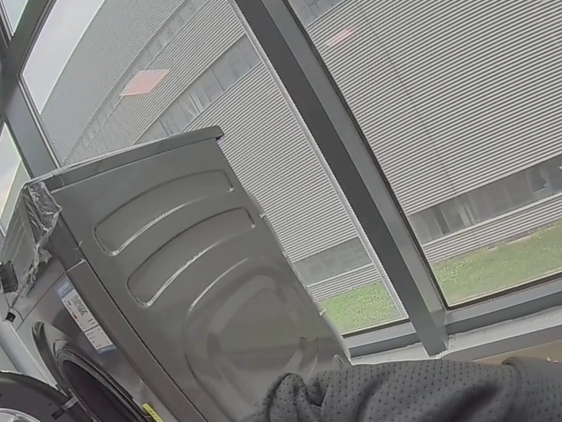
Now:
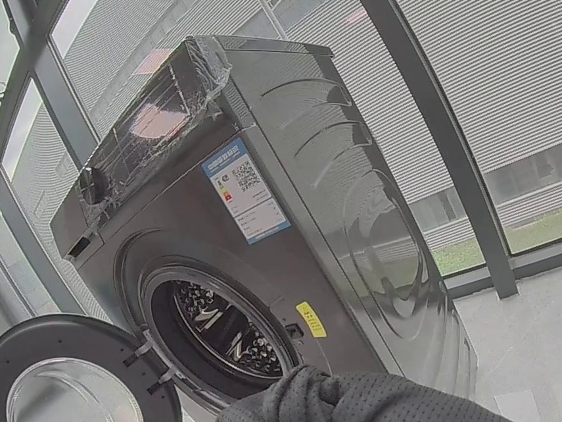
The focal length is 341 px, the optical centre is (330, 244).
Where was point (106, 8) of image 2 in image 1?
[66, 54]
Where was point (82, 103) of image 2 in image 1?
[54, 146]
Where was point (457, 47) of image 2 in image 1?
[381, 99]
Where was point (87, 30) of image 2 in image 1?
[51, 74]
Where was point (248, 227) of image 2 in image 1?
[94, 341]
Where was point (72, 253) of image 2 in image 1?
[7, 319]
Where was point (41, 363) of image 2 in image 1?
out of view
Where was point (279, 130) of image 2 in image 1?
[112, 257]
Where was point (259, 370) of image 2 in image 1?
out of view
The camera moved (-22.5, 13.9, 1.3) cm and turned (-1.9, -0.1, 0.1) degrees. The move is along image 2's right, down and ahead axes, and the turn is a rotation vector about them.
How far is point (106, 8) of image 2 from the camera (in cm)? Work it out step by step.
Match in image 1: (66, 54)
Lens distortion: too large to triangulate
Depth by eye: about 118.6 cm
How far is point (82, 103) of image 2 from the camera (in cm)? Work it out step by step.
Match in image 1: (54, 146)
Lens distortion: too large to triangulate
Depth by eye: about 146.9 cm
